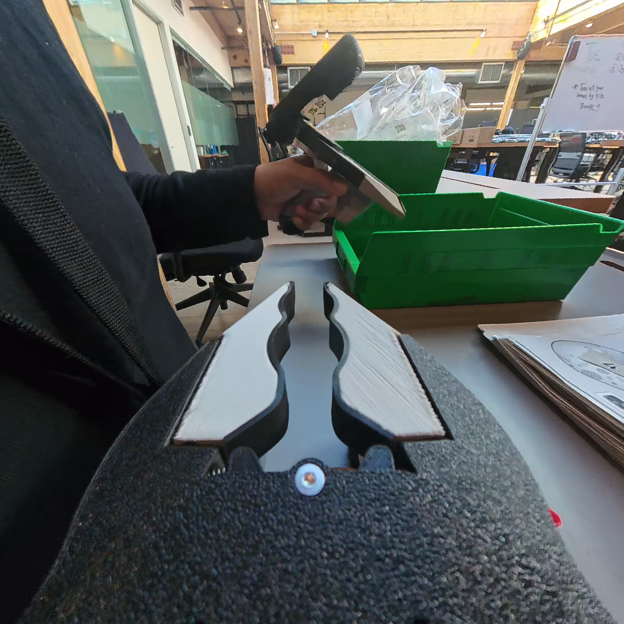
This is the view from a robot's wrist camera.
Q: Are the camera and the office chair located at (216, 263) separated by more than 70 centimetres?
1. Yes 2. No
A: 1
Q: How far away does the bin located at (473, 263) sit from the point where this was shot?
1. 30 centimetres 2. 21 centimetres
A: 1
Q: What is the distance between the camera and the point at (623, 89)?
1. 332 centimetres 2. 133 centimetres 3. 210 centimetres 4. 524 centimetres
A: 3
